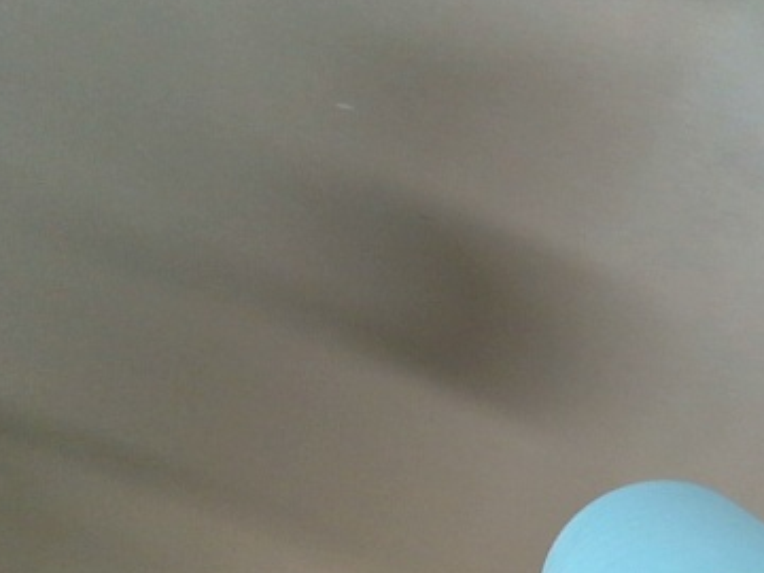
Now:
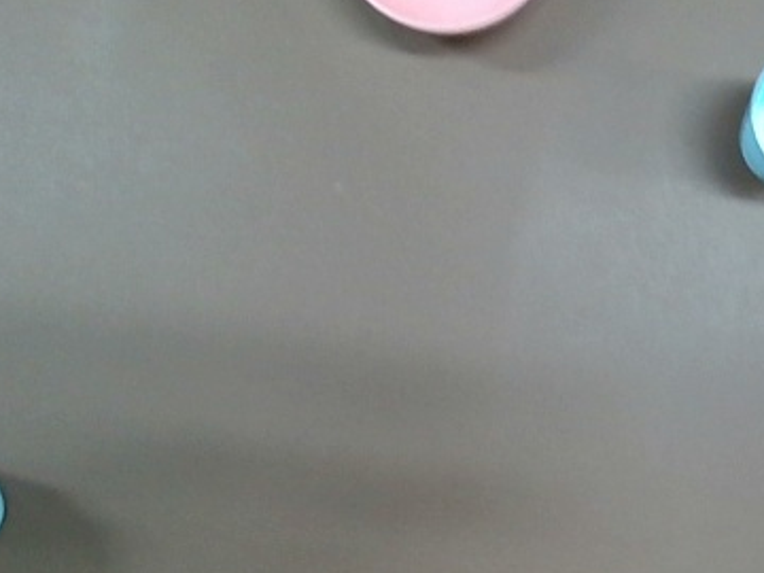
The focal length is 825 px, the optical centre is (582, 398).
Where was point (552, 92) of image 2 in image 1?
[708, 35]
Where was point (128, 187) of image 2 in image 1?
[33, 31]
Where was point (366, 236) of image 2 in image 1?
[377, 191]
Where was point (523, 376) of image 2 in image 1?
[559, 435]
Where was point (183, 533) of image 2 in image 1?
[82, 513]
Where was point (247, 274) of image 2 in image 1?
[198, 205]
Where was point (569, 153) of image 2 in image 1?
[708, 140]
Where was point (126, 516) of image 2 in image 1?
[11, 475]
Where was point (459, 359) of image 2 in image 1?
[477, 393]
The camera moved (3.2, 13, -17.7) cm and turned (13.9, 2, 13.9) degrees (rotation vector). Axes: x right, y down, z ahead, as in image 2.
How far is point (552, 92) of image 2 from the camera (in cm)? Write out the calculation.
Match in image 1: (708, 35)
Lens distortion: small
Corrected for the turn = (708, 35) rotated by (-13.9, -2, -13.9) degrees = (610, 239)
Parallax in y = 239 - 92 = 147 px
Pixels from centre = 239 - 398 = -159 px
Depth = (focal length · move down - pixels from centre · move ahead) / parallax = (825 · 13 - (-159) · (-17.7)) / 147 = (10725 - 2814.3) / 147 = 7910.7 / 147 = 53.8 cm
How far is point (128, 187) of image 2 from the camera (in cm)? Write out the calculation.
Match in image 1: (33, 31)
Lens distortion: small
Corrected for the turn = (33, 31) rotated by (-13.9, -2, -13.9) degrees = (-24, 381)
Parallax in y = 381 - 187 = 194 px
Pixels from centre = 381 - 398 = -17 px
Depth = (focal length · move down - pixels from centre · move ahead) / parallax = (825 · 13 - (-17) · (-17.7)) / 194 = (10725 - 300.9) / 194 = 10424.1 / 194 = 53.7 cm
